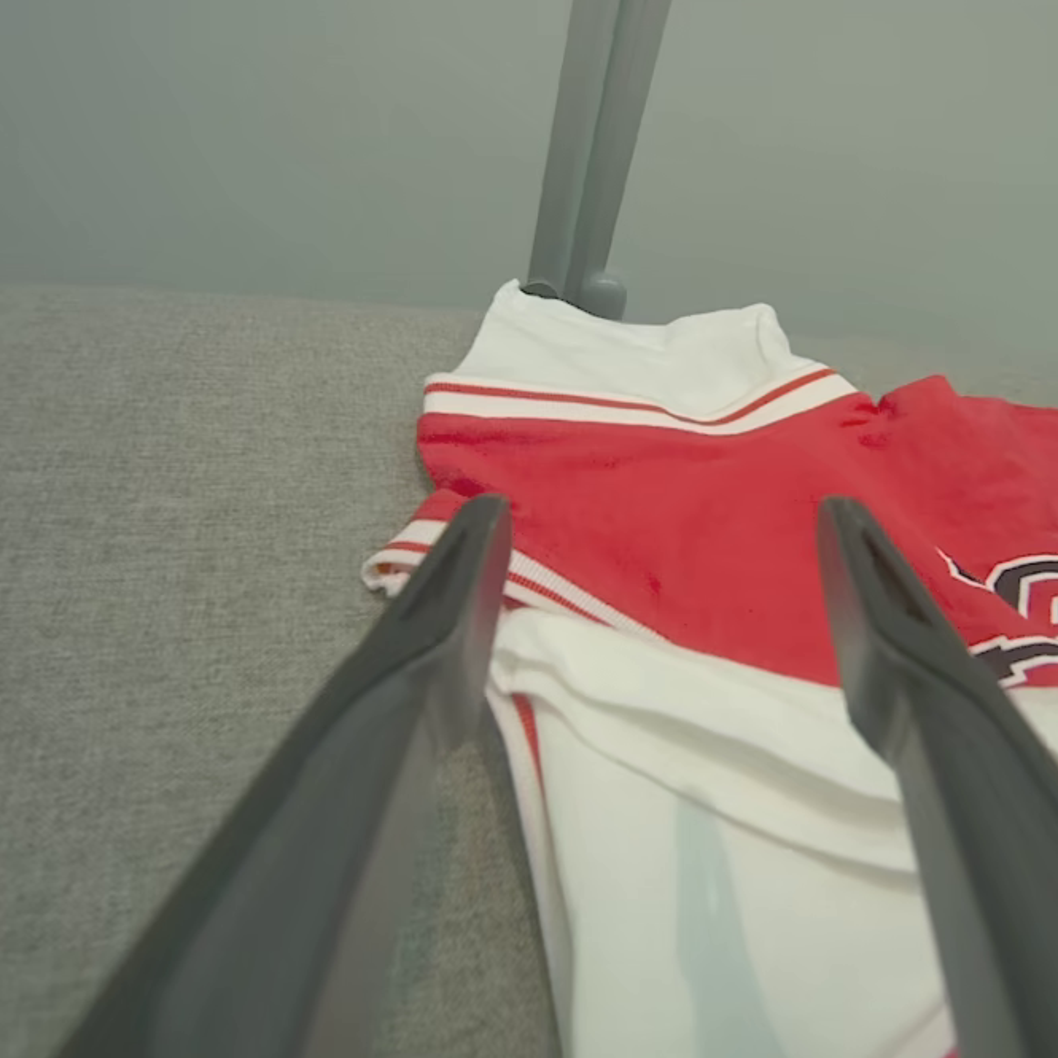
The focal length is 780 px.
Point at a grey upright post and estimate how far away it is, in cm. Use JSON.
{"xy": [600, 108], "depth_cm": 55.9}
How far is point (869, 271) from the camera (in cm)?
72.5
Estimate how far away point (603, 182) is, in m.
0.597
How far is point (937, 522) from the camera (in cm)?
24.8
